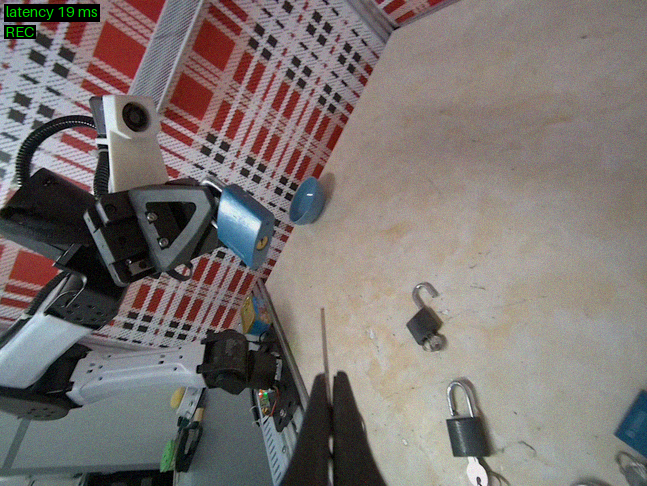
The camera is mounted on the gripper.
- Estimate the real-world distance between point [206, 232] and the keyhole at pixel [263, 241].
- 0.071 metres
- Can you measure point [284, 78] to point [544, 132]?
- 0.579 metres
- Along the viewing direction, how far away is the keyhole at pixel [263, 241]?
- 0.182 metres
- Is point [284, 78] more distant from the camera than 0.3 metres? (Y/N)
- Y
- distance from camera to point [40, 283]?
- 0.624 metres
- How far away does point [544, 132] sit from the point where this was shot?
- 0.295 metres
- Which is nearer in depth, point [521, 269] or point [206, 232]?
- point [206, 232]
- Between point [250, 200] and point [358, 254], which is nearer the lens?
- point [250, 200]
